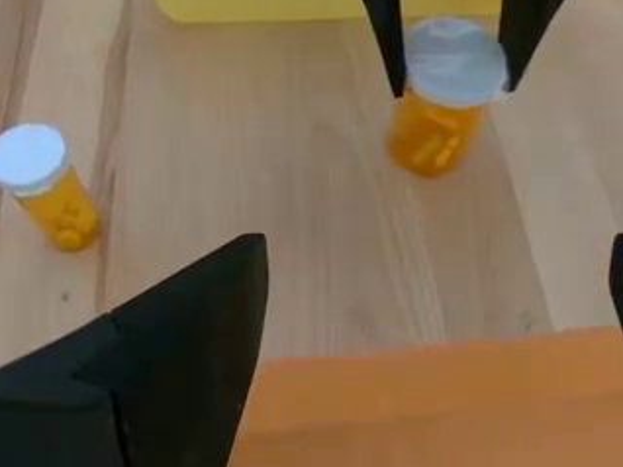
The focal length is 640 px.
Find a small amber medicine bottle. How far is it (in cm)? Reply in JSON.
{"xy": [455, 55], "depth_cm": 26.2}
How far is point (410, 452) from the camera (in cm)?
23.9
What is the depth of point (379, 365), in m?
0.213
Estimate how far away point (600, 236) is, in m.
0.300
